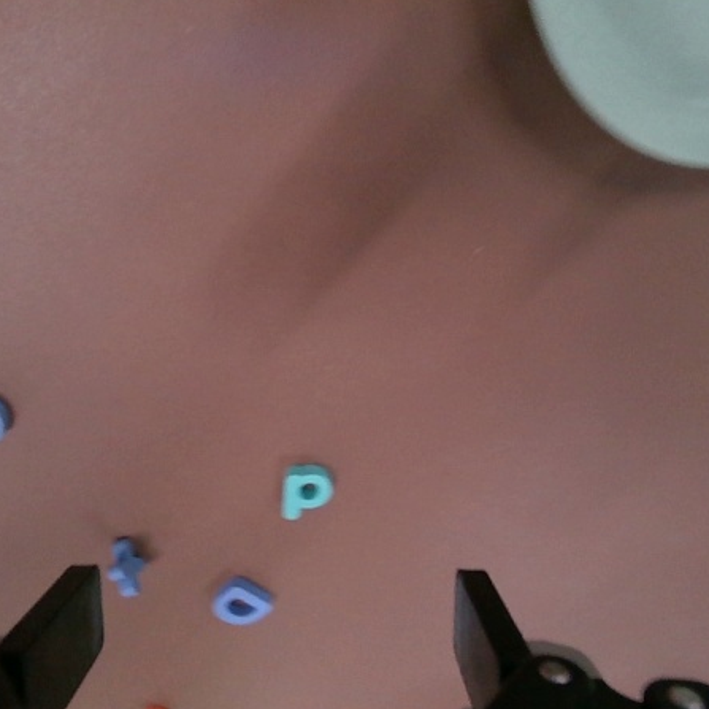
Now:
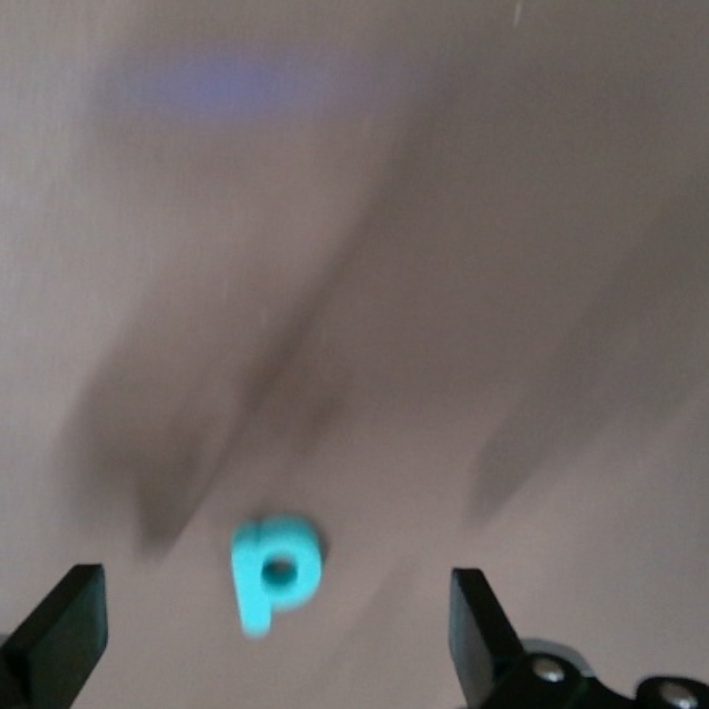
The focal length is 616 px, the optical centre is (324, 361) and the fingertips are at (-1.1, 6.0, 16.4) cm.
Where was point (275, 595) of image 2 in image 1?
[304, 500]
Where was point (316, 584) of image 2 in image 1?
[327, 499]
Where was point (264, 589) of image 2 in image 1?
[300, 497]
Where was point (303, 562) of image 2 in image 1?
[323, 486]
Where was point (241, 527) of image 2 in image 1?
[292, 467]
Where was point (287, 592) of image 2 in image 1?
[311, 501]
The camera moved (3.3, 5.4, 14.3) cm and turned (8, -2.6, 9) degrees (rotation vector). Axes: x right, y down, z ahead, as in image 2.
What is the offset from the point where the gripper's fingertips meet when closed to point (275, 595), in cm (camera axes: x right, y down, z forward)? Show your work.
In image 1: (304, 500)
Lens distortion: small
Without the rotation = (304, 500) rotated by (-8, 2.6, -9) degrees = (362, 593)
Disparity in x = 362 - 275 = 87 px
Pixels from centre = 362 - 324 = 38 px
Depth = (focal length · move right - pixels from centre · move ahead) / disparity = (616 · 3.3 - 38 · 14.3) / 87 = (2032.8 - 543.4) / 87 = 1489.4 / 87 = 17.1 cm
Right of the camera = (x - centre x) · depth / focal length = (275 - 324) · 17.1 / 616 = -1.4 cm
Down from the camera = (y - centre y) · depth / focal length = (595 - 361) · 17.1 / 616 = 6.5 cm
From the fingertips = (right, down, depth) - fingertips = (-1.4, 6.5, 17.1) - (-1.1, 6.0, 16.4) = (-0.3, 0.5, 0.7) cm
Between the fingers? maybe
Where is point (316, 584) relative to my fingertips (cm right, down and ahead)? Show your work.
In image 1: (327, 499)
Lens distortion: small
Without the rotation = (327, 499) rotated by (-8, 2.6, -9) degrees = (385, 588)
Disparity in x = 385 - 316 = 69 px
Pixels from centre = 385 - 324 = 61 px
Depth = (focal length · move right - pixels from centre · move ahead) / disparity = (616 · 3.3 - 61 · 14.3) / 69 = (2032.8 - 872.3) / 69 = 1160.5 / 69 = 16.8 cm
Right of the camera = (x - centre x) · depth / focal length = (316 - 324) · 16.8 / 616 = -0.2 cm
Down from the camera = (y - centre y) · depth / focal length = (584 - 361) · 16.8 / 616 = 6.1 cm
From the fingertips = (right, down, depth) - fingertips = (-0.2, 6.1, 16.8) - (-1.1, 6.0, 16.4) = (0.9, 0.1, 0.4) cm
Between the fingers? yes
